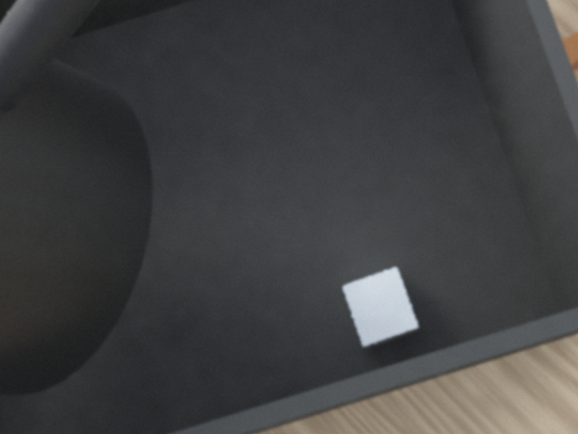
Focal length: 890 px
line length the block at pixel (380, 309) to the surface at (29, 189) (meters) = 0.24
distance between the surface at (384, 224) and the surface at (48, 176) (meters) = 0.26
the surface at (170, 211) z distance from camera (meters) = 0.59
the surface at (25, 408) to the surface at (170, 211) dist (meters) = 0.15
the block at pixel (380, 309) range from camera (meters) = 0.53
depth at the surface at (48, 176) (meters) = 0.37
